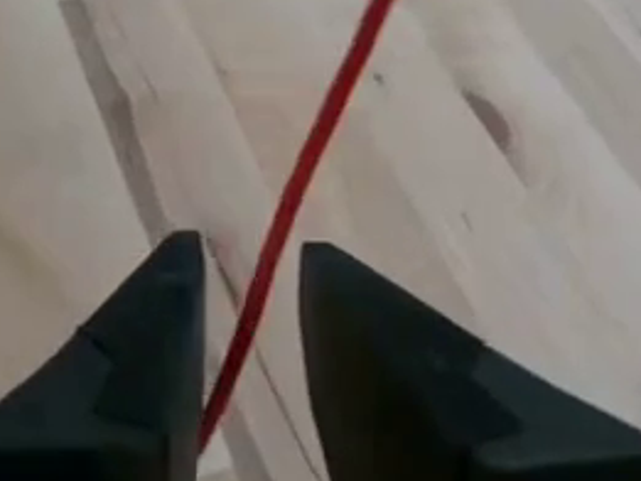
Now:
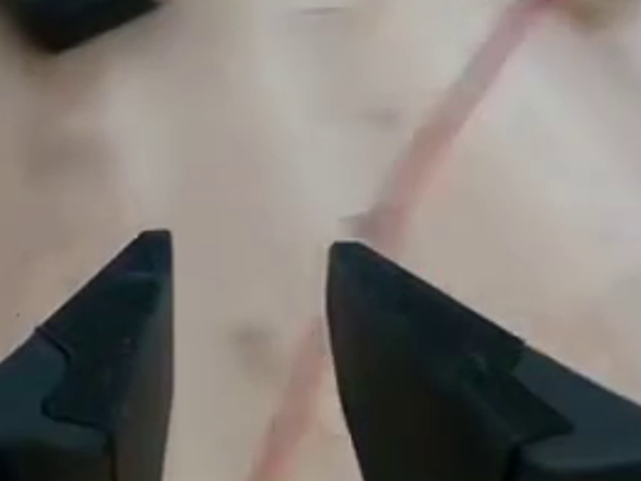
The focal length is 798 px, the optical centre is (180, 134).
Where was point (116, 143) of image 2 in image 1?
out of view
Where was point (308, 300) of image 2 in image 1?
[11, 100]
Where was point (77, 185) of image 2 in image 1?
out of view
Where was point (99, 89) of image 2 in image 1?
out of view
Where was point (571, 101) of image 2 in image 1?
out of view
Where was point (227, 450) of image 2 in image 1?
out of view
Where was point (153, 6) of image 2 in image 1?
out of view
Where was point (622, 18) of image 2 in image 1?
out of view
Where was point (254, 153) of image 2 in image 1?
out of view
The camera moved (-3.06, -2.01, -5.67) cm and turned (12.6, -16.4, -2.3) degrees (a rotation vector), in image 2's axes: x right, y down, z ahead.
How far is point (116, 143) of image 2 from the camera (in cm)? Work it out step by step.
Match in image 1: out of view, so can't triangulate
Estimated depth ~ 37.8 cm
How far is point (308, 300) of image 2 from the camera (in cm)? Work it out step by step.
Match in image 1: (11, 100)
Lens distortion: small
Without the rotation = (11, 100) rotated by (-12.6, 16.4, 2.3) degrees = (240, 275)
Shift in x = 240 - 308 = -68 px
Pixels from centre = 240 - 180 = 60 px
Depth = (focal length * move right - pixels from centre * move ahead) / shift = (798 * (-3.06) - 60 * (-5.67)) / (-68) = (-2441.88 - (-340.2)) / (-68) = -2101.68 / (-68) = 30.9 cm
